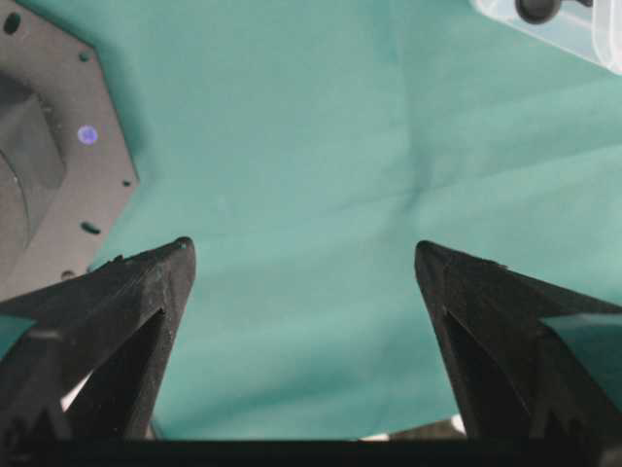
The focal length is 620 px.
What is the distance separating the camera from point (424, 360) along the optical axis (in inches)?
19.99

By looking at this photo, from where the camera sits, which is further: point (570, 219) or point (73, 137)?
point (570, 219)

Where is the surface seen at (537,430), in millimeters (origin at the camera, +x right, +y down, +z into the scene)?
(37, 31, 96)

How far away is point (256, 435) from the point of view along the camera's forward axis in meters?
0.519

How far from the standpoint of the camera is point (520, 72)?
15.91 inches

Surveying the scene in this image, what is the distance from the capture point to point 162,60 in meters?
0.369

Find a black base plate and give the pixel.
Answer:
(49,146)

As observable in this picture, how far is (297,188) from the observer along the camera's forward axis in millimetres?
420

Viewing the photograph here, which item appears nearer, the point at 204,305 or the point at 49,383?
the point at 49,383

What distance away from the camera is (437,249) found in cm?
14.9

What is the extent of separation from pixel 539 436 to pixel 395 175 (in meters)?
0.340

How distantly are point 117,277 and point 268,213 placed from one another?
0.301 metres

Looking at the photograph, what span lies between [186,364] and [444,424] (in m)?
0.235

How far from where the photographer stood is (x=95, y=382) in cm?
13.1

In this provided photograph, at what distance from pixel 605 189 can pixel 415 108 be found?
0.167 metres

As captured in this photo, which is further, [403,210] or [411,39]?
[403,210]

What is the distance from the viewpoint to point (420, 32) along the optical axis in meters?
0.383

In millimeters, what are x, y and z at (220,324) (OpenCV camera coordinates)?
(-60, 71, 463)
